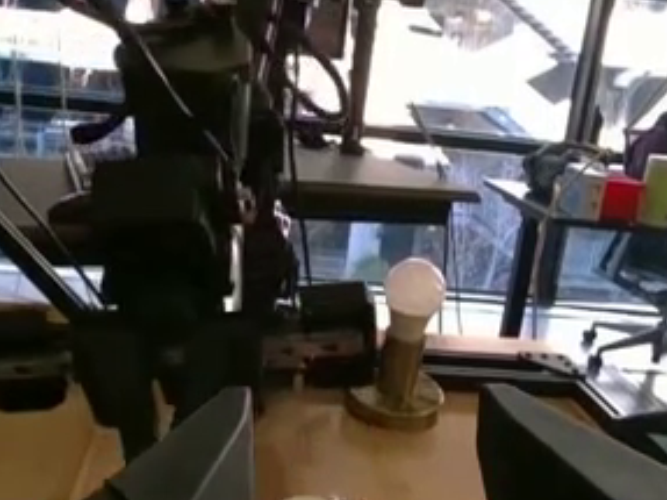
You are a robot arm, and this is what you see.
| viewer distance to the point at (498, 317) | 10.9ft |
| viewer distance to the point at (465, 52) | 12.0ft |
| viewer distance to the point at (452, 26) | 11.9ft |
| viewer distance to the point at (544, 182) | 9.0ft |
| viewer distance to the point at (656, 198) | 8.1ft |
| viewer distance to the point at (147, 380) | 1.0ft |
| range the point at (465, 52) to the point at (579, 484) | 12.4ft |
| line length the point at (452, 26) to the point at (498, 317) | 4.6ft |
